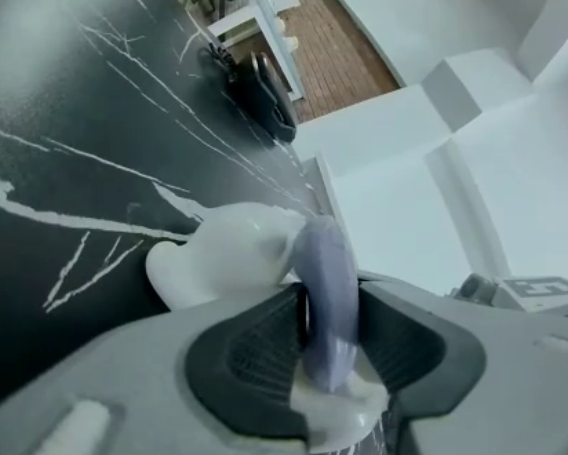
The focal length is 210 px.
Relative to the bar seen at column 328, row 288, the surface at column 403, row 230 is further back by 922 mm.
The Euclidean distance from the bar seen at column 328, row 288 to the surface at column 294, row 206 measures 259 mm.
The surface at column 179, row 170 sits 126 mm from the camera.
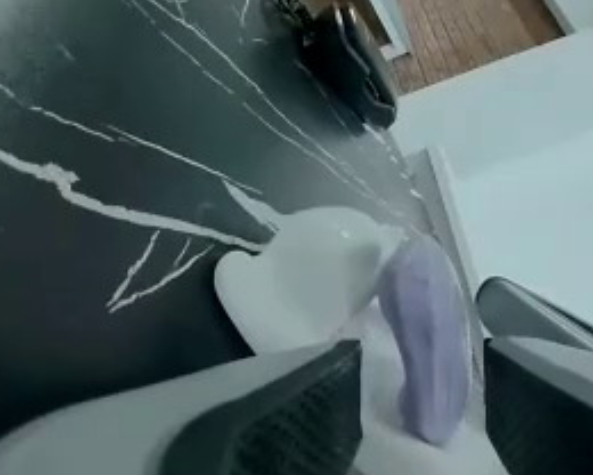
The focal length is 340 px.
The Euclidean distance from the surface at column 297, row 12 to the dish seen at column 295, row 277 measures 238 mm.
The dish seen at column 295, row 277 sits 143 mm from the camera.
